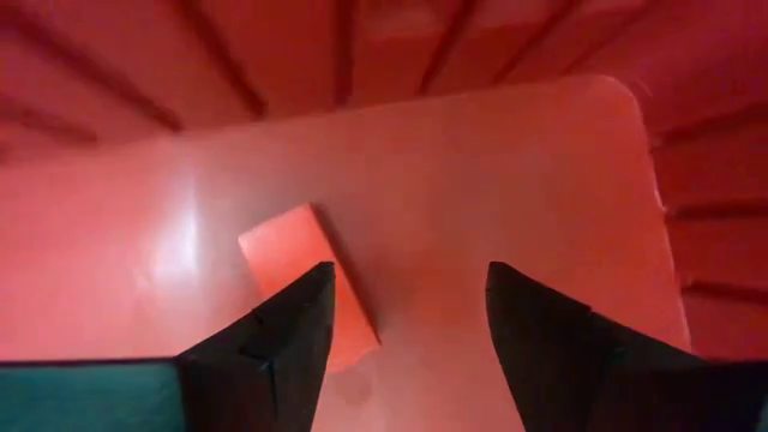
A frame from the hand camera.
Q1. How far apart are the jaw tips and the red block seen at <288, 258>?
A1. 5.8 cm.

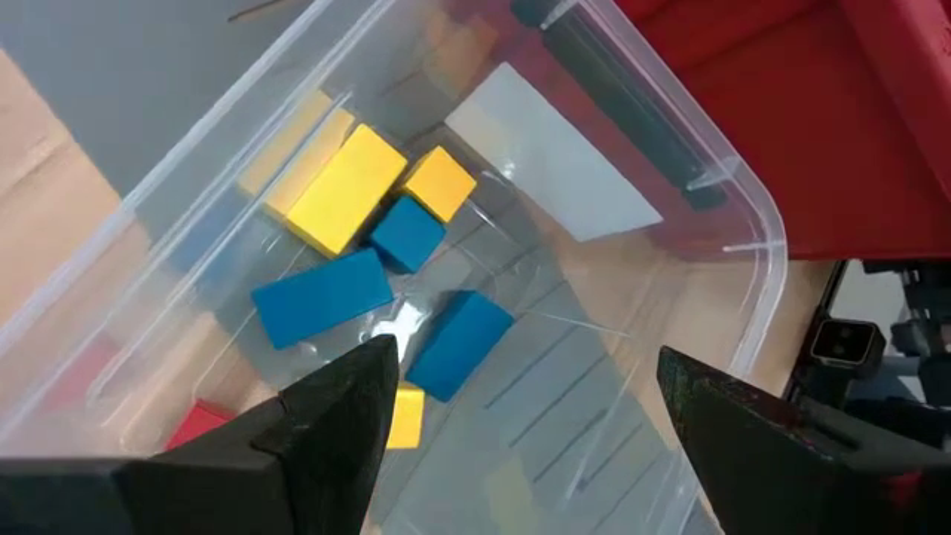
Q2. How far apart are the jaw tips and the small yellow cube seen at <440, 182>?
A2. 17.8 cm.

